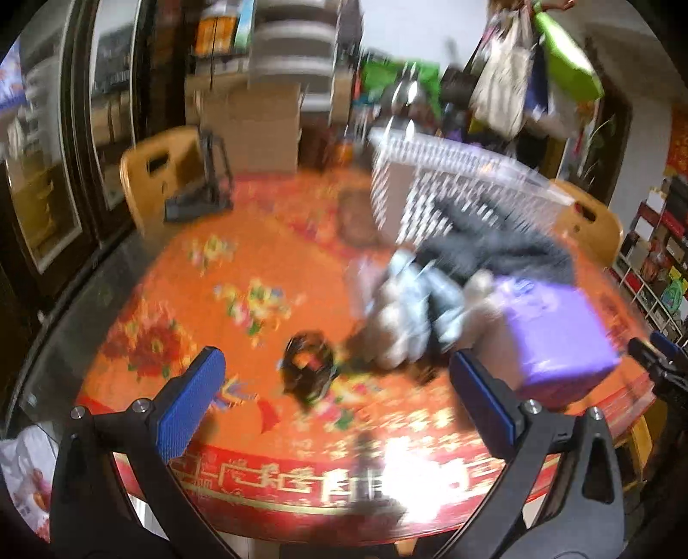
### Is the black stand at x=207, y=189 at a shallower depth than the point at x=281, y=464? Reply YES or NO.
NO.

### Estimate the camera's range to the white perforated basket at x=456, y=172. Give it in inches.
About 10.0 in.

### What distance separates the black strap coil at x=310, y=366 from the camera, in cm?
About 17.6 cm.

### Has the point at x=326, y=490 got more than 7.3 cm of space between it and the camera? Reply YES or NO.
YES.

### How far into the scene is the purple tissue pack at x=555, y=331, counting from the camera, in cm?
About 13.2 cm.

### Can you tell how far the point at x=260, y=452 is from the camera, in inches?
About 5.3 in.

